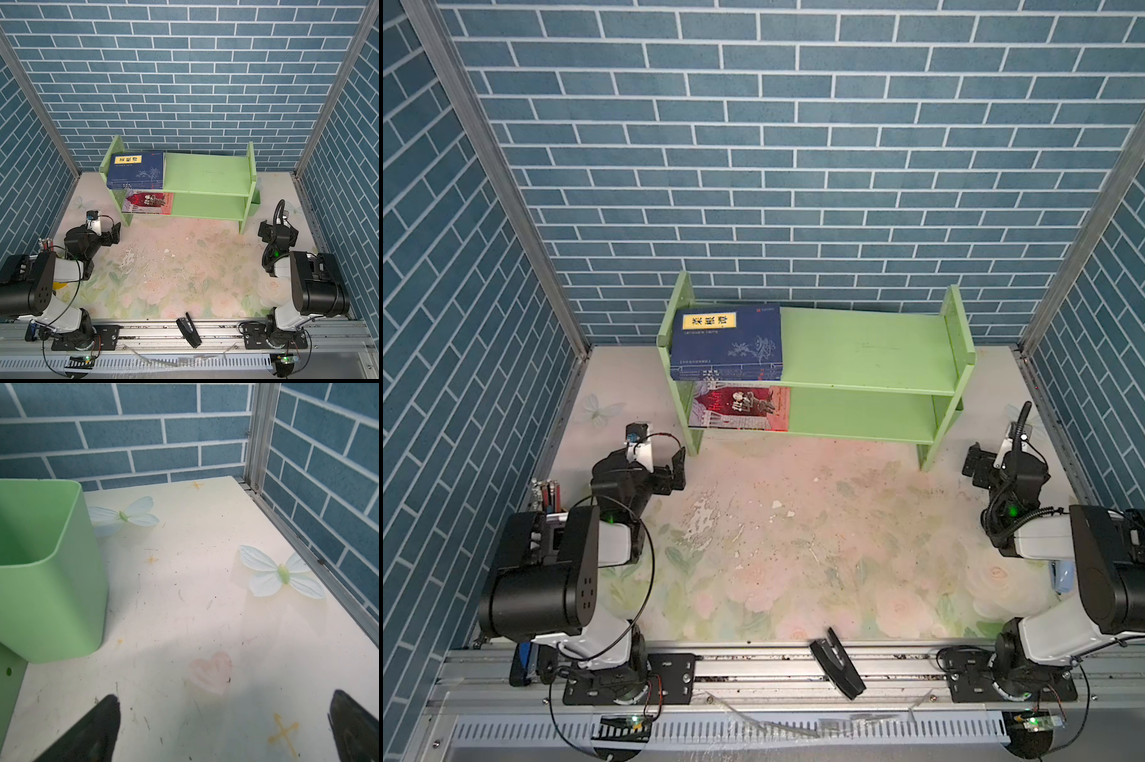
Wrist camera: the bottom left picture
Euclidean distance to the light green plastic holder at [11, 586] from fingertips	0.12 meters
